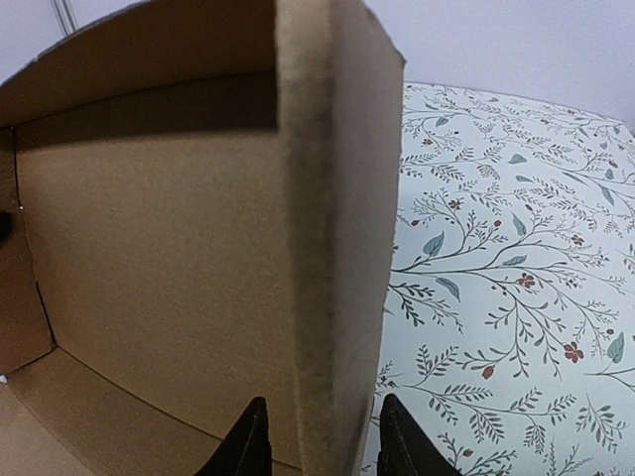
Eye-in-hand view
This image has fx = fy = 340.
From where this photo was taken, how far away is the flower-patterned table cover at (508, 346)? 0.220 meters
How far are the tips of the gripper jaws from the box at (199, 151)? 0.099 meters
Looking at the image, is the flower-patterned table cover at (508, 346) situated on the gripper's left or right? Right
